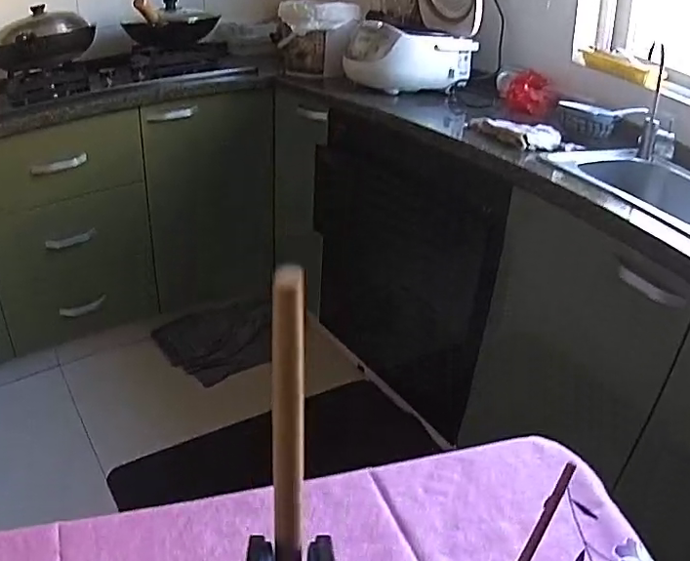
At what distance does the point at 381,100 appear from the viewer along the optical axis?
1.414 m

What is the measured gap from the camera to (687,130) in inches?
49.16

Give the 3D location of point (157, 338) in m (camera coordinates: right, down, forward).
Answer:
(-0.596, 0.173, 1.847)

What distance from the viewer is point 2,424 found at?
4.800 feet

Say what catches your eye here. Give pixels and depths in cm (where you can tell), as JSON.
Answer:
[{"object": "dark chopstick", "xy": [530, 549]}, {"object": "pale wooden chopstick", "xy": [289, 405], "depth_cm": 12.2}]

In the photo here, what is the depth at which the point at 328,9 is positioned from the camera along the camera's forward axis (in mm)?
1548

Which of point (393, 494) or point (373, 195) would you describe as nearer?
point (393, 494)

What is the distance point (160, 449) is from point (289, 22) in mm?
1229

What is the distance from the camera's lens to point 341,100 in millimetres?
1432

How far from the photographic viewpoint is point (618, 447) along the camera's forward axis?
96.1 centimetres

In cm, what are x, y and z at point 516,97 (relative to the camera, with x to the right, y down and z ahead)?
(44.1, -48.5, 146.1)

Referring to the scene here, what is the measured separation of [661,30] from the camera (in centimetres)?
136.7

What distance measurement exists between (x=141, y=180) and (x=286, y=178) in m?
0.425

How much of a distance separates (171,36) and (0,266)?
83.7cm

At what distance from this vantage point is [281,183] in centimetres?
180.6

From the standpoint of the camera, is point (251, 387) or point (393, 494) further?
point (251, 387)

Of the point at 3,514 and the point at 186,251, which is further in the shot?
the point at 186,251

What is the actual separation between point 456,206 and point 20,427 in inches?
50.27
